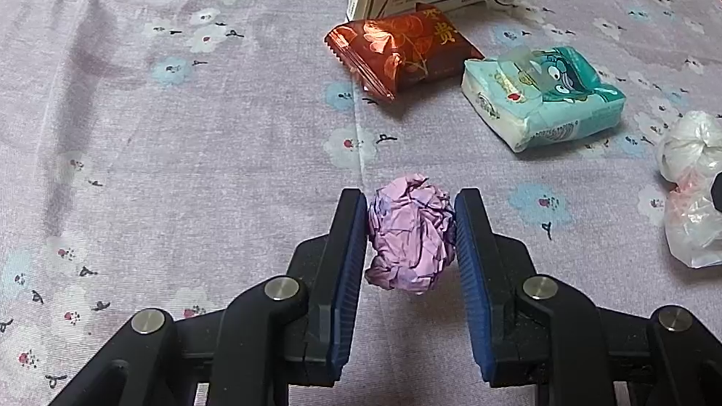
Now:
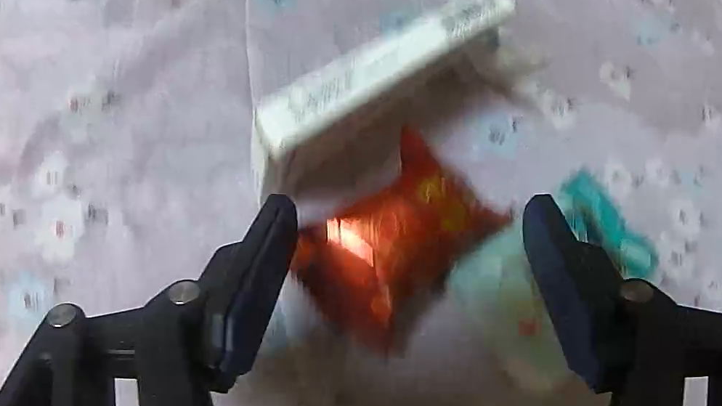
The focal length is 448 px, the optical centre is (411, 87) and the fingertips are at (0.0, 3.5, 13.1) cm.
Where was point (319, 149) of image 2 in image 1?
out of view
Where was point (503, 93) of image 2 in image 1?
[517, 19]
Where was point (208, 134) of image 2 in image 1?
[317, 10]
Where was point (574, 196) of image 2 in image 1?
[557, 52]
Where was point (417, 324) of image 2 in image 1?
[441, 101]
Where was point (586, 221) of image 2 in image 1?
[566, 65]
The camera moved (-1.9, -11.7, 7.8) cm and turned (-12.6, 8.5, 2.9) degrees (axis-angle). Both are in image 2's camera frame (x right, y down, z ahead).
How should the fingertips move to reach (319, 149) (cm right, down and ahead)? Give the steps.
In image 1: out of view, so can't triangulate
Estimated depth ≈ 13.8 cm
Right of the camera = (x - centre x) × depth / focal length = (319 - 411) × 13.8 / 448 = -2.8 cm
Down from the camera = (y - centre y) × depth / focal length = (149 - 87) × 13.8 / 448 = 1.9 cm
From the fingertips = (right, down, depth) - fingertips = (-2.8, 1.9, 13.8) - (0.0, 3.5, 13.1) = (-2.8, -1.6, 0.7) cm
Between the fingers? maybe
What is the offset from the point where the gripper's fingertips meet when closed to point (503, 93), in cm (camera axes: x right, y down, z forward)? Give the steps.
In image 1: (517, 19)
Lens distortion: small
Without the rotation = (517, 19) rotated by (12.6, -8.5, -2.9) degrees = (447, -88)
Parallax in y = -88 - 93 = -181 px
Pixels from centre = -88 - 87 = -175 px
Depth = (focal length × move down - pixels from centre × move ahead) / parallax = (448 × (-11.7) - (-175) × 7.8) / (-181) = (-5241.6 - (-1365)) / (-181) = -3876.6 / (-181) = 21.4 cm
Right of the camera = (x - centre x) × depth / focal length = (503 - 411) × 21.4 / 448 = 4.4 cm
Down from the camera = (y - centre y) × depth / focal length = (93 - 87) × 21.4 / 448 = 0.3 cm
From the fingertips = (right, down, depth) - fingertips = (4.4, 0.3, 21.4) - (0.0, 3.5, 13.1) = (4.4, -3.2, 8.3) cm
Between the fingers? no
